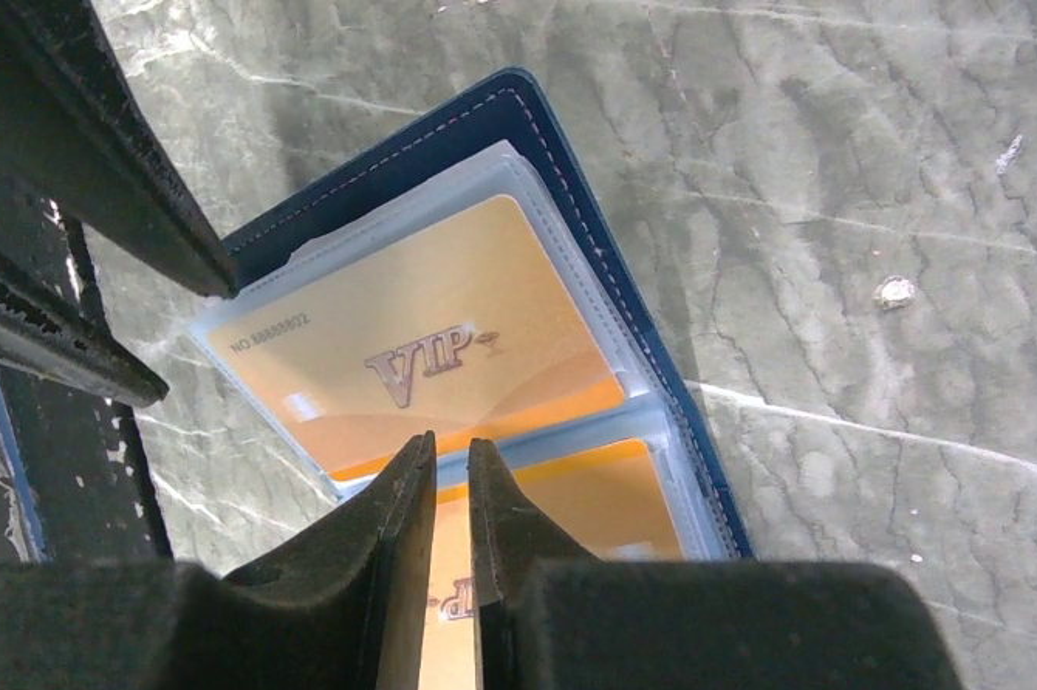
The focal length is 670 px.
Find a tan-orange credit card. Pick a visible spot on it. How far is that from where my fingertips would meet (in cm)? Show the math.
Where the fingertips would meet: at (448, 452), depth ~ 14.9 cm
Tan-orange credit card: at (427, 341), depth ~ 14.7 cm
Forward = object depth - fingertip depth = 14.7 - 14.9 = -0.2 cm
Right of the fingertips ~ -0.4 cm
Down from the fingertips ~ -2.5 cm
Distance = sqrt(forward**2 + right**2 + down**2) = sqrt((-0.2)**2 + (-0.4)**2 + (-2.5)**2) = 2.5 cm
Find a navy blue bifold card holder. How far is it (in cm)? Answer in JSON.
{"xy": [497, 115], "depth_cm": 12.9}
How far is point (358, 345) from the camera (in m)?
0.152
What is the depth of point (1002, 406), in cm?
12.7
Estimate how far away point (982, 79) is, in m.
0.119
